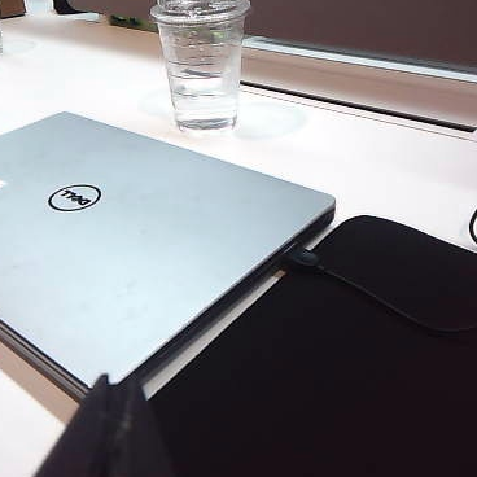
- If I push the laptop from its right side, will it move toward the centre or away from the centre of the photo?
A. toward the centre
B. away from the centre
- B
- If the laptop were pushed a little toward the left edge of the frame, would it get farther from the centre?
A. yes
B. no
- A
